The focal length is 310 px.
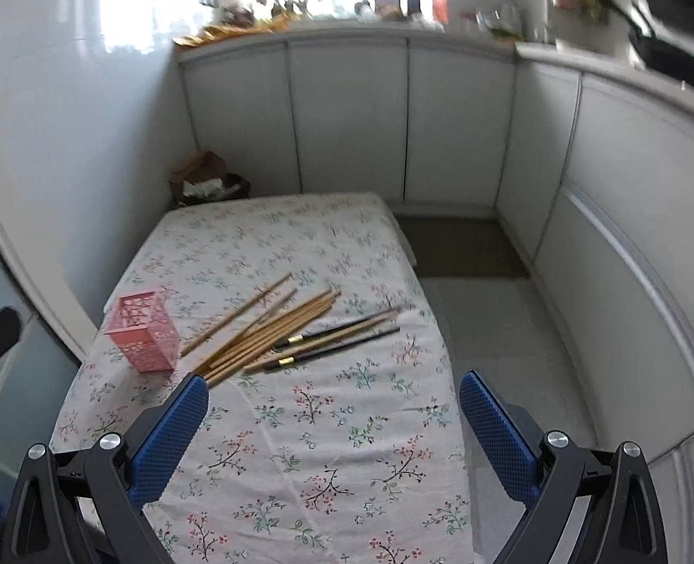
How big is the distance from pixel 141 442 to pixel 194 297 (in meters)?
0.498

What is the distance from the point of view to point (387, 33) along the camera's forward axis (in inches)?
29.72

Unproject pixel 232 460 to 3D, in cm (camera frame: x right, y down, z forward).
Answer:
(-13.3, 20.9, 30.0)

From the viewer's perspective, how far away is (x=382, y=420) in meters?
0.342

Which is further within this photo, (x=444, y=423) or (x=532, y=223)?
(x=532, y=223)

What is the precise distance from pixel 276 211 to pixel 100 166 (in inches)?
19.51

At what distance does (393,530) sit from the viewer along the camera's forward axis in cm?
23.9

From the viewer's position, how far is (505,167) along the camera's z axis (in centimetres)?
105.2

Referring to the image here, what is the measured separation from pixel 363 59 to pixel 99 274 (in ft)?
3.336

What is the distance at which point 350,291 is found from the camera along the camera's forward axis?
1.690 ft

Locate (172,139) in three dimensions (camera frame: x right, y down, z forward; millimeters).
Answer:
(-600, -501, 865)

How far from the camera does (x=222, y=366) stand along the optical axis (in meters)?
0.398

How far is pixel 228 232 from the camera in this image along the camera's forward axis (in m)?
0.657

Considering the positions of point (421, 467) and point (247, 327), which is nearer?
point (421, 467)

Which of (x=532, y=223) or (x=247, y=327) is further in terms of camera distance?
(x=532, y=223)

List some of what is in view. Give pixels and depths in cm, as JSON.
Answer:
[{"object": "holder", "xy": [144, 335], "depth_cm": 33.7}]

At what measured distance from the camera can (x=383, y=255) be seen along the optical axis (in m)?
0.581

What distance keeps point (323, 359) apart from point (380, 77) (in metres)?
0.933
